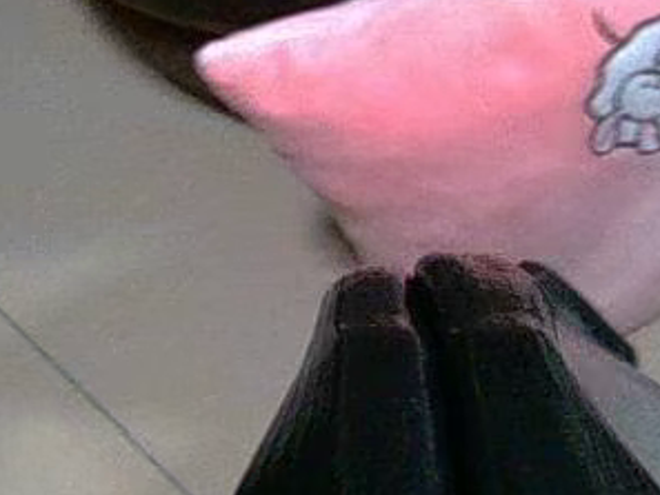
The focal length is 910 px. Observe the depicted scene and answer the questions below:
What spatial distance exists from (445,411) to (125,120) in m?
0.801

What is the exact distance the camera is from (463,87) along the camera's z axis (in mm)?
380

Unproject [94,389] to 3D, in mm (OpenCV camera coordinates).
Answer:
(-195, 117, 754)

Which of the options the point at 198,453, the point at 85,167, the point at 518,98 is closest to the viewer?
the point at 518,98

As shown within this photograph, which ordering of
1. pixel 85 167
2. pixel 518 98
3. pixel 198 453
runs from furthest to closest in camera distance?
pixel 85 167 > pixel 198 453 > pixel 518 98

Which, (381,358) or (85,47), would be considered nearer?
(381,358)

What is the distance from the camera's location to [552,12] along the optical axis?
0.366 m

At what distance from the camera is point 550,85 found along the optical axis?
1.252 ft

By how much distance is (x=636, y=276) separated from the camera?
0.525 metres

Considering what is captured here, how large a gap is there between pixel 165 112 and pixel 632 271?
1.544 feet

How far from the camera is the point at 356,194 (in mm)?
437

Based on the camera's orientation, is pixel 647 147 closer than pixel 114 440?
Yes

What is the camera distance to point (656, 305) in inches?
25.07

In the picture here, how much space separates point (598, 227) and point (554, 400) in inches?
16.24

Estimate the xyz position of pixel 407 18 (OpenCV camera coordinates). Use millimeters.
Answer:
(32, -94, 371)

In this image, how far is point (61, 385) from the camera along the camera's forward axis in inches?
30.01

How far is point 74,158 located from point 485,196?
1.689 ft

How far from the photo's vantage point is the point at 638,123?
41.0cm

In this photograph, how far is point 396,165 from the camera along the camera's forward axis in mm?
410

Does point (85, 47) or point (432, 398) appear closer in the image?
point (432, 398)

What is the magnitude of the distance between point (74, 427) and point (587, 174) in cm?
49.6

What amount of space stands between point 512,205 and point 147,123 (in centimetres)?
48.1

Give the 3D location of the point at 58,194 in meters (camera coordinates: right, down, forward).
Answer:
(-0.247, -0.049, 0.825)
